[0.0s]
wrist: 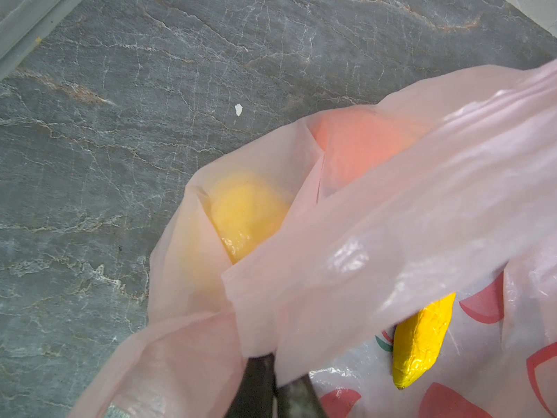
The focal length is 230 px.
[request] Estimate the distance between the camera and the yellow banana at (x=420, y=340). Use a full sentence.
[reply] From the viewpoint of this photo, the yellow banana at (x=420, y=340) is 17 cm away.
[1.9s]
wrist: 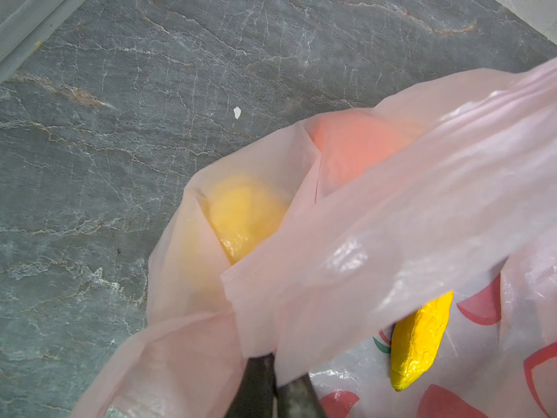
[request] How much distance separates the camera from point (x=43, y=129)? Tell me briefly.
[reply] Along the camera's viewing axis, point (x=43, y=129) is 16 cm out.
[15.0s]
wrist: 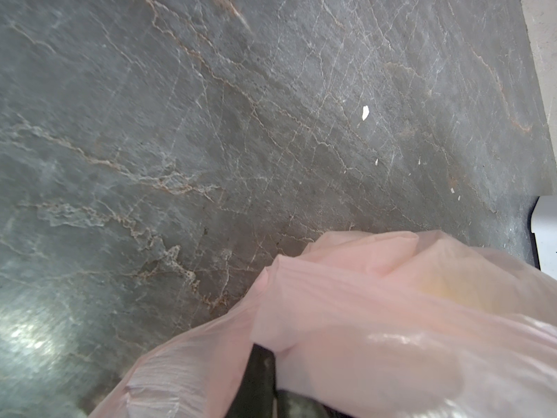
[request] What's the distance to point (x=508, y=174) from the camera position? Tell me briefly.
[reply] The range from the camera to point (x=508, y=174) is 29 cm.
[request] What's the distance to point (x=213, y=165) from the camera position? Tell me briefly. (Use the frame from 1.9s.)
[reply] The z-distance from the camera to point (x=213, y=165) is 18 cm.
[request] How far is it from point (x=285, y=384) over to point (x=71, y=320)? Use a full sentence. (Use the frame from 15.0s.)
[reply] The actual distance between point (x=285, y=384) and point (x=71, y=320) is close to 9 cm.
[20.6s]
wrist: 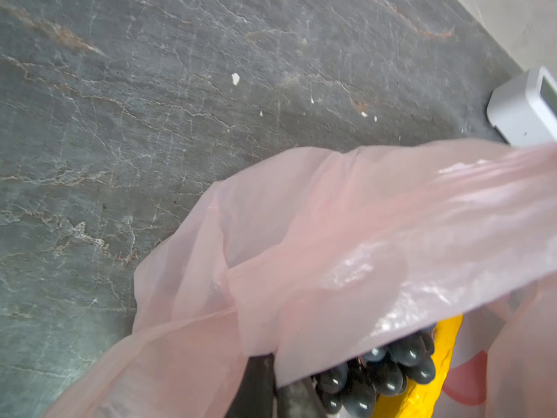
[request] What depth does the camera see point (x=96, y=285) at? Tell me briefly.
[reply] The depth of point (x=96, y=285) is 14 cm.
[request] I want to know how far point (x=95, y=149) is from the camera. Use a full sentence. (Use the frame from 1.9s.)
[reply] Relative to the camera, point (x=95, y=149) sits at a depth of 17 cm.
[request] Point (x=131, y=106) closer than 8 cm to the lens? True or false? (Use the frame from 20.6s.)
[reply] False.
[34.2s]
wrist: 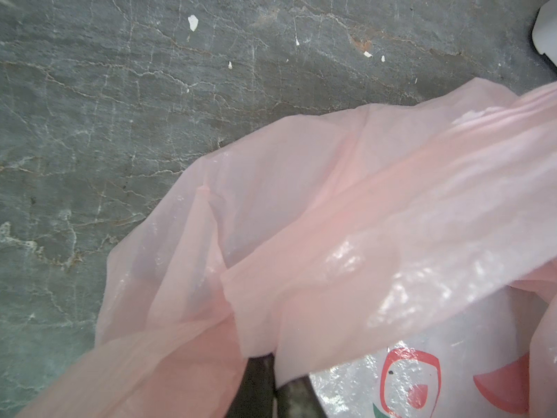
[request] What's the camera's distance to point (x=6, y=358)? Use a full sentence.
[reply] The estimated depth of point (x=6, y=358) from the camera is 11 cm.
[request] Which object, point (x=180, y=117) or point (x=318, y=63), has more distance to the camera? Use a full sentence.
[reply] Checking point (x=180, y=117) against point (x=318, y=63), the farther from the camera turns out to be point (x=318, y=63).
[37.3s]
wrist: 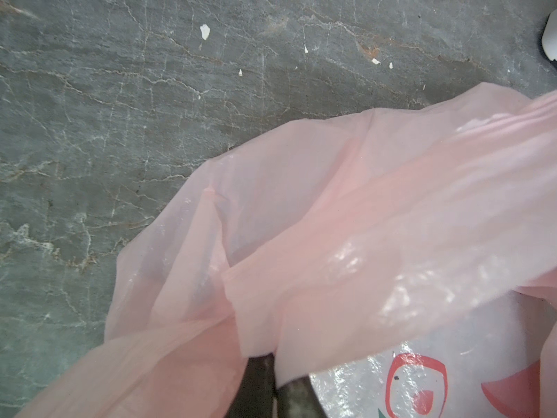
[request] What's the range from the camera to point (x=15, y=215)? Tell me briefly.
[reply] Point (x=15, y=215) lies at roughly 12 cm from the camera.
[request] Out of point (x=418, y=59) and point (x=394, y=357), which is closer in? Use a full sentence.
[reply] Looking at point (x=418, y=59) and point (x=394, y=357), what sits nearer the lens is point (x=394, y=357).
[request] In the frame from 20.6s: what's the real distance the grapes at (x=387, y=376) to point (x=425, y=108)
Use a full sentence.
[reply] Taking depth into account, the grapes at (x=387, y=376) and point (x=425, y=108) are 26 cm apart.
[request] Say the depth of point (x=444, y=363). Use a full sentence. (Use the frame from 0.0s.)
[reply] The estimated depth of point (x=444, y=363) from the camera is 20 cm.
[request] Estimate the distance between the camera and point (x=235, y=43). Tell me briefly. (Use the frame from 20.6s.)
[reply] Point (x=235, y=43) lies at roughly 20 cm from the camera.
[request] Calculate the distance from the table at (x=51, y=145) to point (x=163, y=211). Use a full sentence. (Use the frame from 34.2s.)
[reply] The distance separating the table at (x=51, y=145) and point (x=163, y=211) is roughly 7 cm.
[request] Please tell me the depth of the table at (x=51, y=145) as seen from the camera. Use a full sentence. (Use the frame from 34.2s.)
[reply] In camera coordinates, the table at (x=51, y=145) has a depth of 12 cm.
